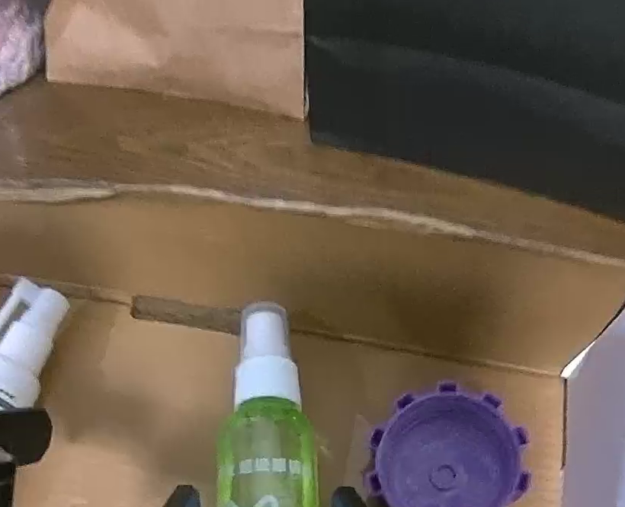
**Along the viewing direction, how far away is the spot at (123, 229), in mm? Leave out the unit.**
202

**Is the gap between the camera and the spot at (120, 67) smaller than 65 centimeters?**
Yes

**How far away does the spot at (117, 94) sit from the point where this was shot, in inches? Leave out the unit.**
13.9

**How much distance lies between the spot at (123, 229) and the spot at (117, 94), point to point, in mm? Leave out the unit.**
190

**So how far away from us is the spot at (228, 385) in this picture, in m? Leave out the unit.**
0.210

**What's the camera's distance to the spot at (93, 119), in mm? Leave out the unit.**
337

